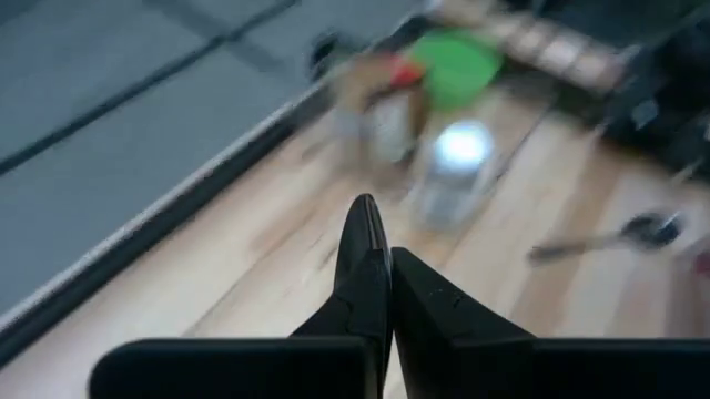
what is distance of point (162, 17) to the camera Point (162, 17) lies at roughly 2150 mm from the camera.
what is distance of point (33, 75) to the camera Point (33, 75) lies at roughly 1838 mm from the camera.
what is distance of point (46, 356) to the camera Point (46, 356) lies at roughly 311 mm from the camera.
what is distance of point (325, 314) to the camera Point (325, 314) lies at roughly 66 mm from the camera.
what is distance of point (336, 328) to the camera Point (336, 328) lies at roughly 61 mm from the camera.
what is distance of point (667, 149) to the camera Point (667, 149) lies at roughly 440 mm from the camera.
